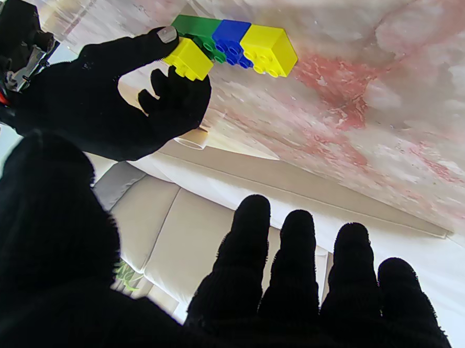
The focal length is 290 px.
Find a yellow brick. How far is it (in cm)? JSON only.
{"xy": [265, 42], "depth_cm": 20.8}
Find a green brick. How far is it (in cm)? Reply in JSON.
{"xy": [196, 28], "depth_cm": 24.6}
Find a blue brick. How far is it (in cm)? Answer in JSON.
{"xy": [228, 34], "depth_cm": 22.5}
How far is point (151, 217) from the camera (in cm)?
72.9
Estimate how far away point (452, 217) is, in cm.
39.8
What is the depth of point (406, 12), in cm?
14.5
